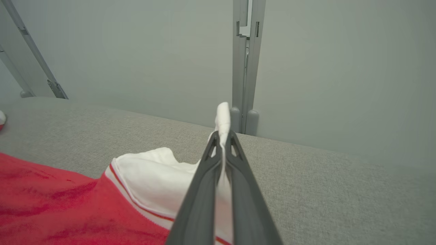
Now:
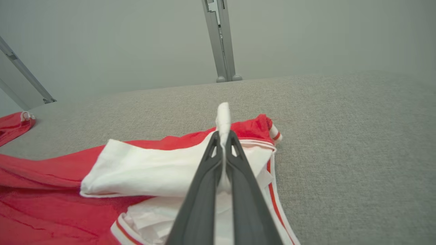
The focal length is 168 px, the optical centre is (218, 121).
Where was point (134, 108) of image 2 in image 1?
[107, 154]
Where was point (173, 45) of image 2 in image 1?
[190, 62]
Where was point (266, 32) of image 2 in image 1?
[301, 75]
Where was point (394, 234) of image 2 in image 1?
out of view
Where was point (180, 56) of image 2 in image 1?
[194, 76]
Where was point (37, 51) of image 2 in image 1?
[48, 31]
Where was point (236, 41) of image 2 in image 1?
[262, 75]
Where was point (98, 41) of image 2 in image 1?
[110, 38]
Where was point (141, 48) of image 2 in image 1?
[154, 56]
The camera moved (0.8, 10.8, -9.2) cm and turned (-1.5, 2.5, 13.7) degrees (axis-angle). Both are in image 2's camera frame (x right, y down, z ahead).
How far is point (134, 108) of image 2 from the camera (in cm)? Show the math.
Same point in image 1: (107, 154)
Lens distortion: small
Without the rotation = (107, 154) rotated by (1.5, -2.5, -13.7) degrees = (108, 177)
Parallax in y = 177 - 108 = 69 px
Pixels from centre = 177 - 121 = 56 px
Depth = (focal length * move down - pixels from centre * move ahead) / parallax = (168 * 10.8 - 56 * (-9.2)) / 69 = (1814.4 - (-515.2)) / 69 = 2329.6 / 69 = 33.8 cm
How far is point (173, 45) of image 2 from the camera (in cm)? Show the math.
Same point in image 1: (190, 62)
Lens distortion: small
Without the rotation = (190, 62) rotated by (1.5, -2.5, -13.7) degrees = (168, 66)
Parallax in y = 66 - 45 = 21 px
Pixels from centre = 66 - 121 = -55 px
Depth = (focal length * move down - pixels from centre * move ahead) / parallax = (168 * 10.8 - (-55) * (-9.2)) / 21 = (1814.4 - 506) / 21 = 1308.4 / 21 = 62.3 cm
